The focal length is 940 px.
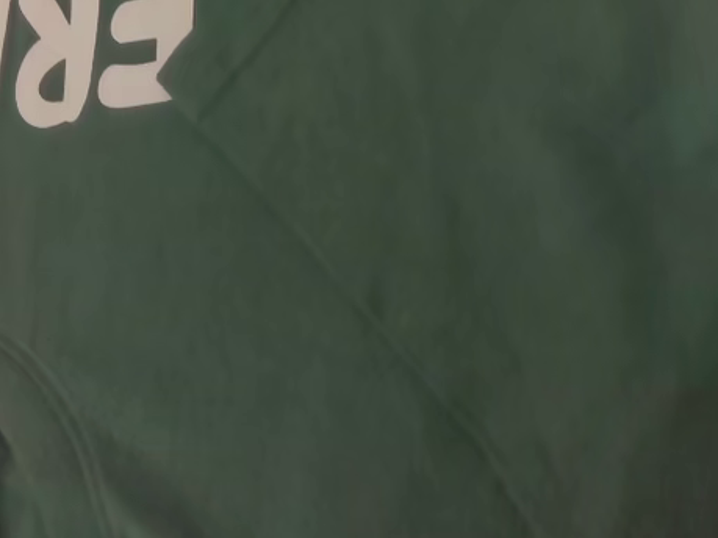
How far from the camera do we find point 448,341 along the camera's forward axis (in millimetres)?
223

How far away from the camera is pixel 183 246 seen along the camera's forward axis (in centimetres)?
26.4

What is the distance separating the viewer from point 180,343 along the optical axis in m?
0.262

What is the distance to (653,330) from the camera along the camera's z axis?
20.1cm

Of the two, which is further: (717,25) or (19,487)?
(19,487)

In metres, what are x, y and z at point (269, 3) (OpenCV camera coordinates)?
(-0.024, -0.072, 0.259)

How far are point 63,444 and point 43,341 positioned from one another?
3.2 centimetres

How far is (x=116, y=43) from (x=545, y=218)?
0.146 meters

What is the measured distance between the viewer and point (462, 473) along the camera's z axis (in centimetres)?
21.9

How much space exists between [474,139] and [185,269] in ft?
0.296

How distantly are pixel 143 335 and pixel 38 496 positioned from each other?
0.060 metres

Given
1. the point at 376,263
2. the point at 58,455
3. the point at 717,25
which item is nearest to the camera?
the point at 717,25

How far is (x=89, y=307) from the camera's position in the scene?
0.279m

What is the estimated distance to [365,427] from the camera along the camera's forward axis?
232mm

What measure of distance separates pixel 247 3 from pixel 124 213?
0.070 m

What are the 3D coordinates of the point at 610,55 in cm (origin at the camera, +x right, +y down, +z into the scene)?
(5.5, -4.7, 21.0)

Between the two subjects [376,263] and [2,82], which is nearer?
[376,263]

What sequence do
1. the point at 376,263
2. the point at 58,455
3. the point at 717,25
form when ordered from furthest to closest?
the point at 58,455
the point at 376,263
the point at 717,25

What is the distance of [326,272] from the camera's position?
0.792 feet

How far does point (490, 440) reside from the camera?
21.6 centimetres

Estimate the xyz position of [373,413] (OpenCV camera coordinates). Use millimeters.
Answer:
(3, 35, 231)

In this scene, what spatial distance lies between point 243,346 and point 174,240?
3.9cm

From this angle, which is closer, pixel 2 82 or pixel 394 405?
pixel 394 405
